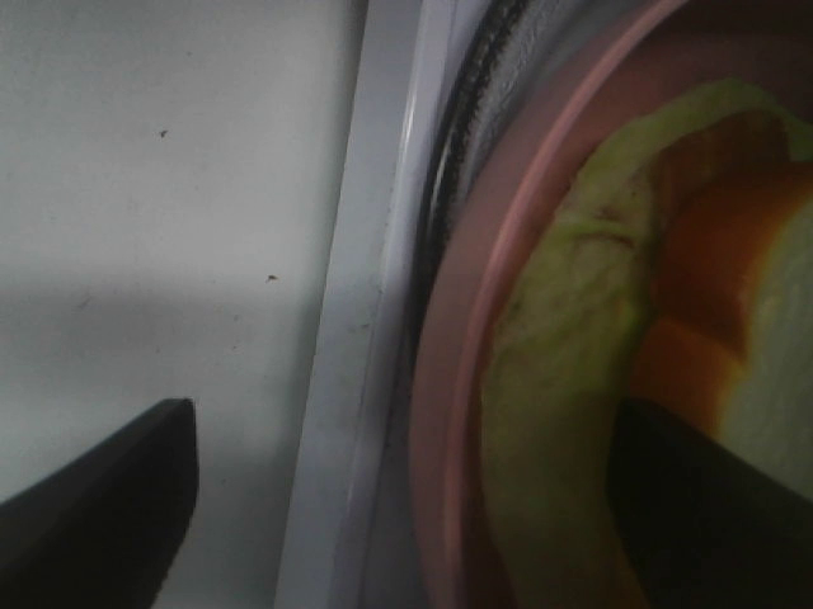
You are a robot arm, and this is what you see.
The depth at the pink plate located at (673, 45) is 139 mm.
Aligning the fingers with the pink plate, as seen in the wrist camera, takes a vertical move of 70 mm up.
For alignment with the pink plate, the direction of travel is right.
